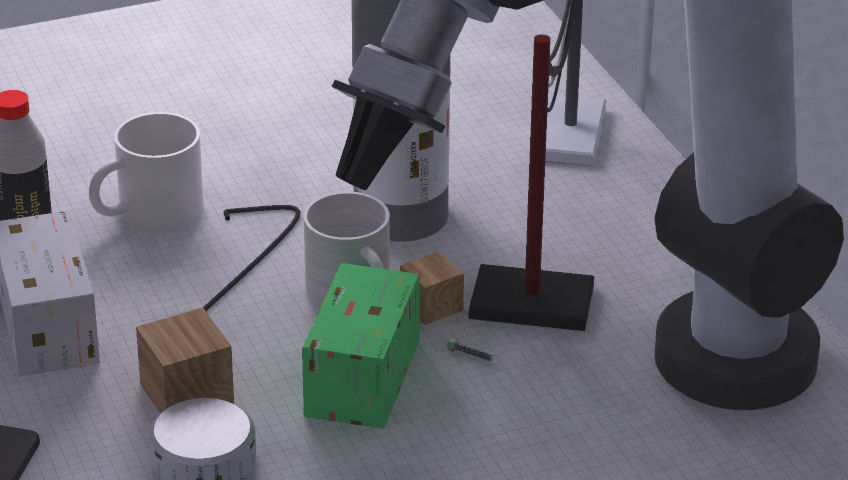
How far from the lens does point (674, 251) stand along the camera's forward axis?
203.4 cm

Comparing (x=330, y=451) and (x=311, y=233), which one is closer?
(x=330, y=451)

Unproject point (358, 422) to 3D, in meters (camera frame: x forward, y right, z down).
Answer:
(2.021, -0.054, 0.151)

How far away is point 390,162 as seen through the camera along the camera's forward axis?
2.196 metres

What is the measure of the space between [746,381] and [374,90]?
490 millimetres

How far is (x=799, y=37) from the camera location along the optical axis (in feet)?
12.444

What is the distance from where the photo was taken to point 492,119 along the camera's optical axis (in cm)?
242.0

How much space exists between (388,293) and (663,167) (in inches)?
16.19

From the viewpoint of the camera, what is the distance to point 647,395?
205.8cm

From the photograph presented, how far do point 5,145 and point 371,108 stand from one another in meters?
0.558

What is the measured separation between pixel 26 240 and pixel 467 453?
1.421 ft

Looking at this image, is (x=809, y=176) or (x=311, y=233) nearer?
(x=311, y=233)

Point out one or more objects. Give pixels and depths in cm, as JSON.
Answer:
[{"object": "block", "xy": [184, 360], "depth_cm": 199.6}, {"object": "mug", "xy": [343, 238], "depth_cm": 210.9}]

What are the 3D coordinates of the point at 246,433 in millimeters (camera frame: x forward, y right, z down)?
(1958, -142, 155)

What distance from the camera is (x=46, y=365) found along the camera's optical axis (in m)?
2.074

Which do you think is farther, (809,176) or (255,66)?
(809,176)

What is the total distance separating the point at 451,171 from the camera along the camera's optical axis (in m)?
2.342

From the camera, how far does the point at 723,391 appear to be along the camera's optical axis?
79.91 inches
